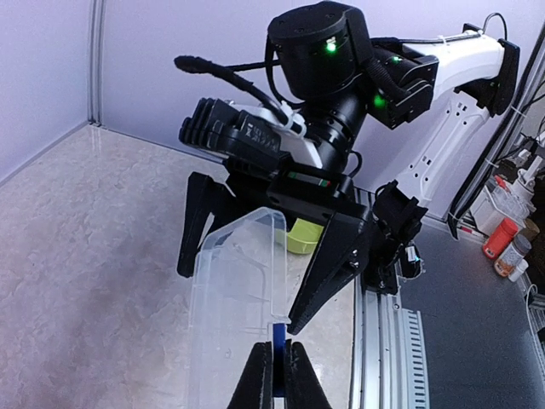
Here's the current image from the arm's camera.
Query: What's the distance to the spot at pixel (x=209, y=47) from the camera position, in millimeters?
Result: ~595 millimeters
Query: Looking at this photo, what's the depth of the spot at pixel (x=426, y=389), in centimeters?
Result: ~34.7 centimeters
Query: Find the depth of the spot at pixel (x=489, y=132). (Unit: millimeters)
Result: ~571 millimeters
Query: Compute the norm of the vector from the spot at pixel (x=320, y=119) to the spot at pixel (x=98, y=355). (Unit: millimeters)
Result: ~358 millimeters
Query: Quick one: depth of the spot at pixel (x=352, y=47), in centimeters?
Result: ~19.2 centimeters
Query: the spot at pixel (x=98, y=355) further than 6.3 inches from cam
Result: yep
